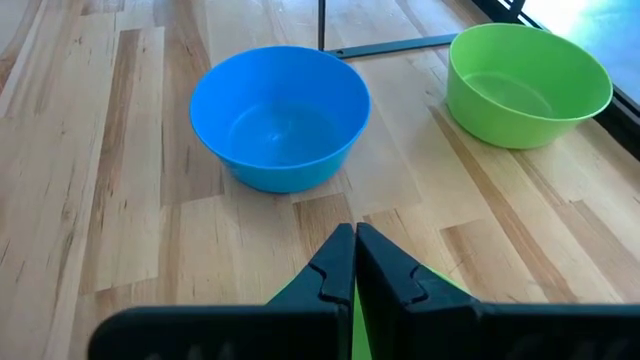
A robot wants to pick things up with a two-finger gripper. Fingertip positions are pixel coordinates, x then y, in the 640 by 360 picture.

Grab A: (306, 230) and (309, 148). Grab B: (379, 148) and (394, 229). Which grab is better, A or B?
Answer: A

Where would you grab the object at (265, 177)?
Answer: [[226, 209], [276, 161]]

